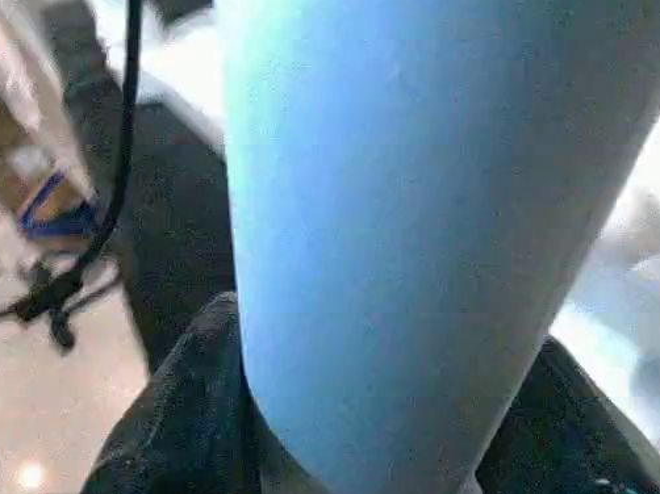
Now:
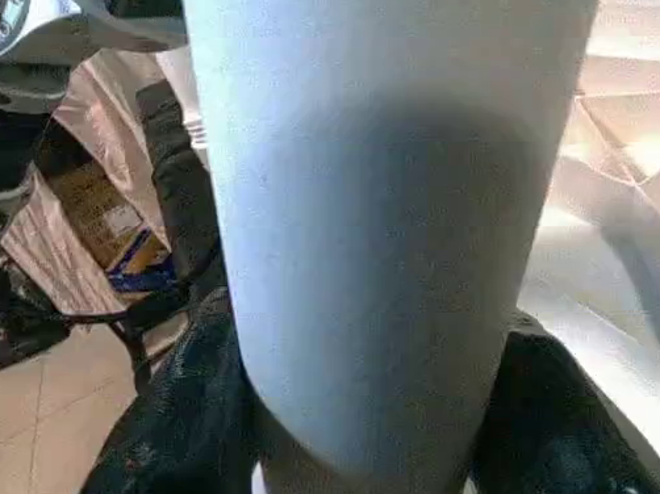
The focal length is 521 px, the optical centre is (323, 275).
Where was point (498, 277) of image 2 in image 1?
on the gripper
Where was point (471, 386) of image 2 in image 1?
on the gripper
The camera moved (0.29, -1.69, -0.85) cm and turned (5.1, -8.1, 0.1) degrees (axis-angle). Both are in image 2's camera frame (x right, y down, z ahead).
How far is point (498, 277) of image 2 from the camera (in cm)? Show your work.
In image 1: it moves with the camera, so can't triangulate
Depth by eye ≈ 6.4 cm
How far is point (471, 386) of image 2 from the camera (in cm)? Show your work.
In image 1: it moves with the camera, so can't triangulate
Depth by eye ≈ 7.3 cm
